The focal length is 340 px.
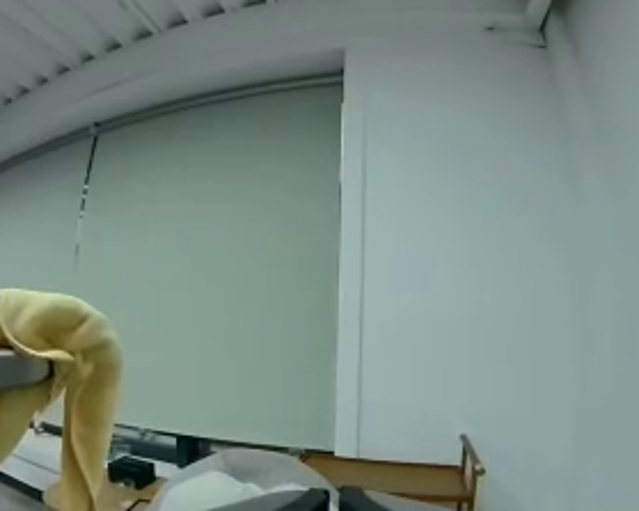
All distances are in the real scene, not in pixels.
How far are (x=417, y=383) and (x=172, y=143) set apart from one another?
2.023 metres

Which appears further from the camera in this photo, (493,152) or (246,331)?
(246,331)

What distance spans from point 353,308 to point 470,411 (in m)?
0.667

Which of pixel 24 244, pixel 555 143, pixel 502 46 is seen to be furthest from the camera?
pixel 24 244

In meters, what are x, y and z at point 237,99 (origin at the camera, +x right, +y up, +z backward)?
(-0.510, 0.973, -2.108)

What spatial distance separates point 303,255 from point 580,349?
1.339 metres

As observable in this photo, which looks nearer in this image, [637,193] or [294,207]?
[637,193]

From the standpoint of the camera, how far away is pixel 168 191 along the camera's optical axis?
2071 millimetres

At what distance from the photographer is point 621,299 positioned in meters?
1.002

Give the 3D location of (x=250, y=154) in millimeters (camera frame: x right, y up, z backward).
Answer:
(-389, 577, -1971)

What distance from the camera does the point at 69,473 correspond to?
19.3cm

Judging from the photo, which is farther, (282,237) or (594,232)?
(282,237)

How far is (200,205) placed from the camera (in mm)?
1977

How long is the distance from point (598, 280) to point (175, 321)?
2.077 meters

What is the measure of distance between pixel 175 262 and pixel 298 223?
0.760 m

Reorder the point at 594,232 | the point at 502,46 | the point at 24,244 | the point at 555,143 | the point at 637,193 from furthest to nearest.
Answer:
the point at 24,244 → the point at 502,46 → the point at 555,143 → the point at 594,232 → the point at 637,193

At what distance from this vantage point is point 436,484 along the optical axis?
1.019 meters

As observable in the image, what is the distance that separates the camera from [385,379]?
137.3cm

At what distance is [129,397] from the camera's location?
182.9 cm

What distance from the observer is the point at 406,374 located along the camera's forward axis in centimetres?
135.6

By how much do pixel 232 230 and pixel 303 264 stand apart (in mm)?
460

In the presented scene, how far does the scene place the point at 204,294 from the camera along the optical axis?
5.991ft

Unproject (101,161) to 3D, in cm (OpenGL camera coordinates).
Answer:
(-156.4, 72.1, -232.6)
